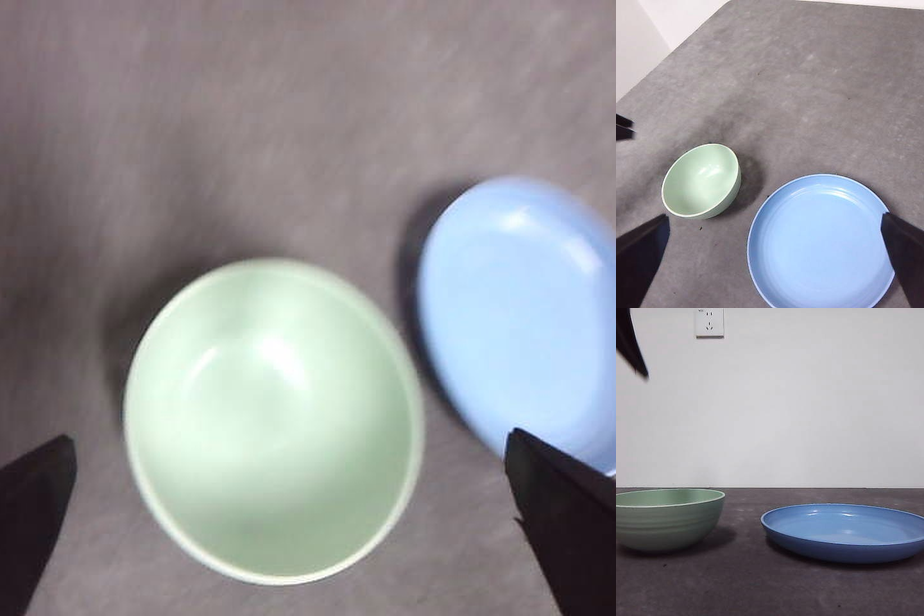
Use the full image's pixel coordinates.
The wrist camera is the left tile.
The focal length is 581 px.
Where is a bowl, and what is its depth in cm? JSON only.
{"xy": [272, 421], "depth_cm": 30.4}
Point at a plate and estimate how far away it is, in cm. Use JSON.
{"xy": [541, 322], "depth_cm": 40.0}
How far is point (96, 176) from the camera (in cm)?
30.8
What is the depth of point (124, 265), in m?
0.301
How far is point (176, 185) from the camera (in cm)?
32.5
